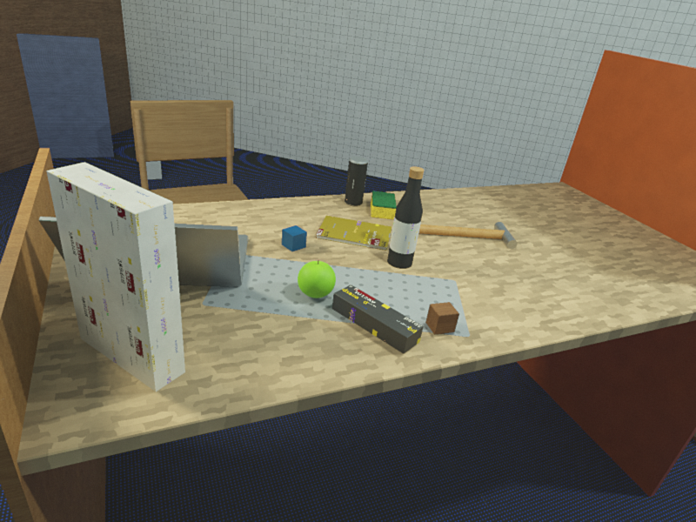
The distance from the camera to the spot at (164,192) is 219.2 cm.
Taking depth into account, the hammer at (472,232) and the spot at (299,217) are 46.3 cm apart.
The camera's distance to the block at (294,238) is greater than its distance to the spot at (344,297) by 19.6 cm.
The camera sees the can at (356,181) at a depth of 137.9 cm.
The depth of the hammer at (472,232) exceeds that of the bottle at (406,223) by 22.8 cm.
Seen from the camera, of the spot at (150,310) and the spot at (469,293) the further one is the spot at (469,293).
